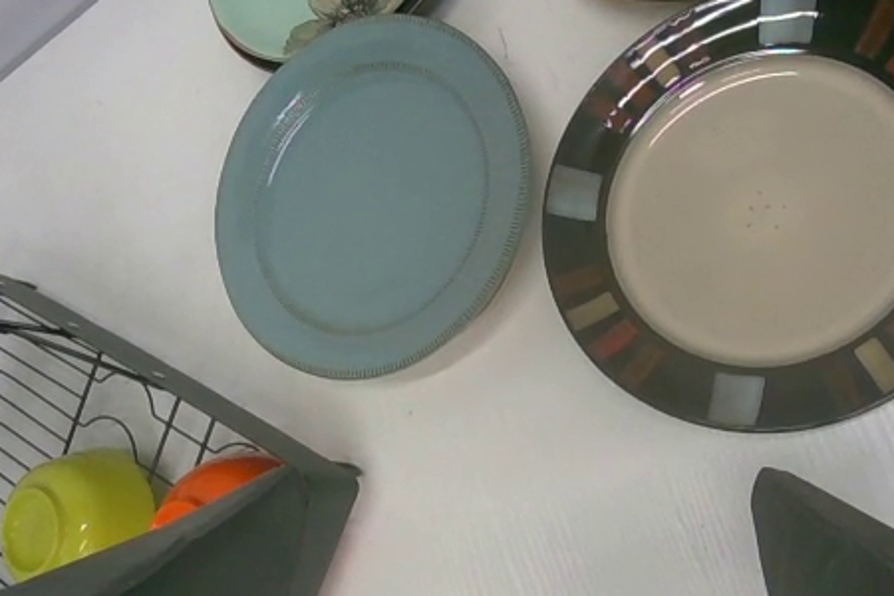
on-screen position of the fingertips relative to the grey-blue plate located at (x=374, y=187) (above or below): below
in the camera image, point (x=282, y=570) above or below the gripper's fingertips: below
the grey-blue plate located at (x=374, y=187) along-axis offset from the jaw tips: 32.2cm
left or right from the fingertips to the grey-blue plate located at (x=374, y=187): left
